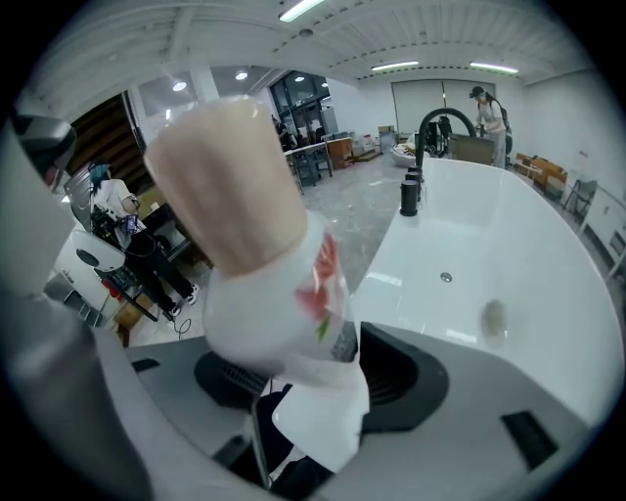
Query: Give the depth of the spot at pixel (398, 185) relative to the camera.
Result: Somewhere near 76.8 inches.
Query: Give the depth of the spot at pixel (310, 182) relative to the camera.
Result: Somewhere near 124.3 inches.
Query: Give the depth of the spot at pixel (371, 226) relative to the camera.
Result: Somewhere near 52.4 inches.
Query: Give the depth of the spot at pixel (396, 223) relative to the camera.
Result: Somewhere near 13.6 inches.
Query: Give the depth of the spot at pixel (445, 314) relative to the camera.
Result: Somewhere near 19.7 inches.
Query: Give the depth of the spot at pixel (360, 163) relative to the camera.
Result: Somewhere near 146.9 inches.
